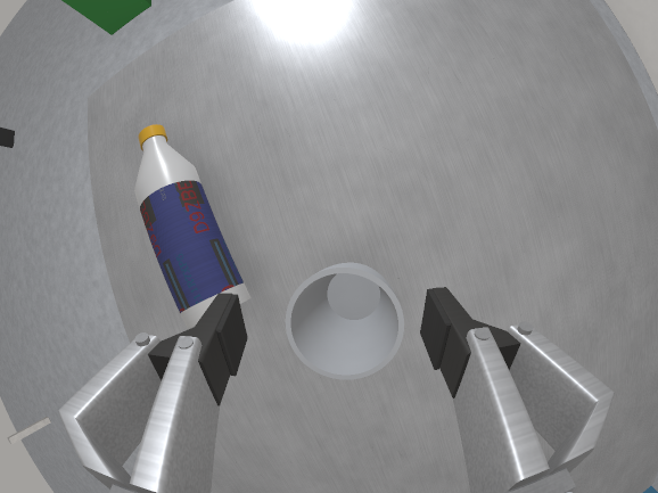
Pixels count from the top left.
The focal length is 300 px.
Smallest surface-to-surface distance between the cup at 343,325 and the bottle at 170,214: 0.057m
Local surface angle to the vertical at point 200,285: 64 degrees
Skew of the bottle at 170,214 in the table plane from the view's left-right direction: 63 degrees
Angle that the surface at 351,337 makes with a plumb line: 6 degrees
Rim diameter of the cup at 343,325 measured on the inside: 0.063m
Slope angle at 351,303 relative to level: 0 degrees
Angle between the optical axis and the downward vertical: 9 degrees
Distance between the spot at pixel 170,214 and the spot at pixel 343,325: 0.172m
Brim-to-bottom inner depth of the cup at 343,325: 0.093m
